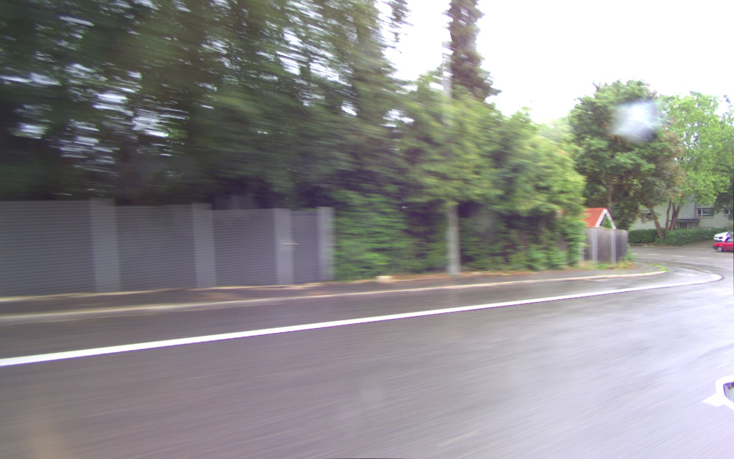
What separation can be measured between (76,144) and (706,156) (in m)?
48.1

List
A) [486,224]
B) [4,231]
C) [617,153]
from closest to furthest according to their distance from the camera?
[4,231] < [486,224] < [617,153]

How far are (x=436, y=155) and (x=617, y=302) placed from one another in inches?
211

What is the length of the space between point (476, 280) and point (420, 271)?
168 centimetres

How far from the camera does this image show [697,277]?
13894 mm

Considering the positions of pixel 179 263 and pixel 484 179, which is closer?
pixel 179 263

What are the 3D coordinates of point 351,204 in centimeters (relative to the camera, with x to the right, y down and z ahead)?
(-49, -73, 1005)

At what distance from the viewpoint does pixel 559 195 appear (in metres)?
13.8

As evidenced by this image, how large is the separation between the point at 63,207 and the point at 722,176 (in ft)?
168

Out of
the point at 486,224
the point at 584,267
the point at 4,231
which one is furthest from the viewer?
the point at 584,267

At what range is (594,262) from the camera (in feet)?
55.9

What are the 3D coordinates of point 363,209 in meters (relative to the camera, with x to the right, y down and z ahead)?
(-0.17, -0.59, 10.18)

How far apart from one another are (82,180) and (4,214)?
2333 mm

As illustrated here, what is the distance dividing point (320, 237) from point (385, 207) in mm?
1958

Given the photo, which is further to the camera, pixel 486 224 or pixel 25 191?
pixel 486 224

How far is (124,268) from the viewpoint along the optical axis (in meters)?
7.69

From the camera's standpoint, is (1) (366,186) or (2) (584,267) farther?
(2) (584,267)

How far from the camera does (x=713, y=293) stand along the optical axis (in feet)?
31.9

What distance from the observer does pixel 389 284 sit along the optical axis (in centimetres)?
944

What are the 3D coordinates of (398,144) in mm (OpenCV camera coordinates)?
(772, -2215, 9920)

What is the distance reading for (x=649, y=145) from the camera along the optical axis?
2188cm

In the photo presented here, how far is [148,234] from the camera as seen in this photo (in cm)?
787

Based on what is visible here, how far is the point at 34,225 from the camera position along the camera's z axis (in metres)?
6.95
